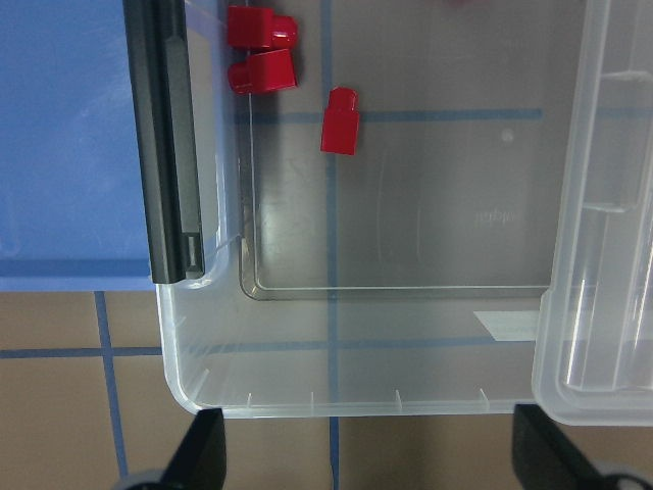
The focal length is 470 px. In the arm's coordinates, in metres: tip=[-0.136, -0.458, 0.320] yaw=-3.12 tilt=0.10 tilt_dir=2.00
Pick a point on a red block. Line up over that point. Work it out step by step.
Red block: pixel (339, 127)
Going straight down, the gripper lands at: (330, 239)
Error right in the image ≈ 0.008 m
Error up in the image ≈ 0.108 m
Image right, in the arm's axes = (cos(yaw), sin(yaw)) = (cos(-3.12), sin(-3.12)) = (-1.000, -0.022)
Image up, in the arm's axes = (-sin(yaw), cos(yaw)) = (0.022, -1.000)
Move = error right * image right + error up * image up = 0.008 * (-1.000, -0.022) + 0.108 * (0.022, -1.000) = (-0.006, -0.108) m
New position = tip + move = (-0.136, -0.458) + (-0.006, -0.108) = (-0.142, -0.566) m
Length of the move = sqrt((-0.006)^2 + (-0.108)^2) = 0.108 m
Already lined up (within 0.02 m)? 0.108 >= 0.02, so no
